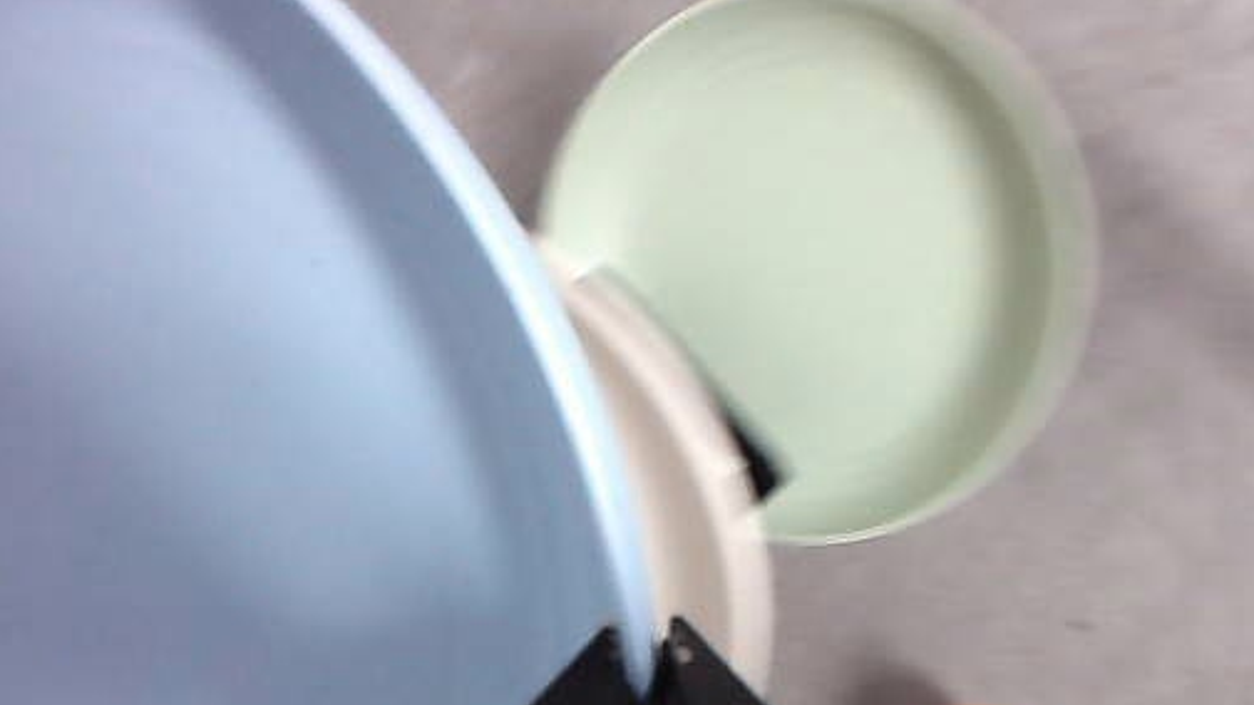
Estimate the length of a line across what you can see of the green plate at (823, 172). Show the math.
Physical size ~ 19.4 cm
Edges: (683, 16), (1015, 453)
Apparent size = sqrt((1015 - 683)**2 + (453 - 16)**2) = 549 px
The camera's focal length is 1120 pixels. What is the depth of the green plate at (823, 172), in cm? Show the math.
Distance from the camera = focal length * physical size / apparent size = 1120 * 19.4 / 549 = 39.6 cm
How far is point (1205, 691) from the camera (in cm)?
50.3
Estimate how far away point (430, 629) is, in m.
0.156
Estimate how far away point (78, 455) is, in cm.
17.0
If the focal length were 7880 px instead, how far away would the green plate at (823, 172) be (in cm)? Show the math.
Distance from the camera = focal length * physical size / apparent size = 7880 * 19.4 / 549 = 278.5 cm
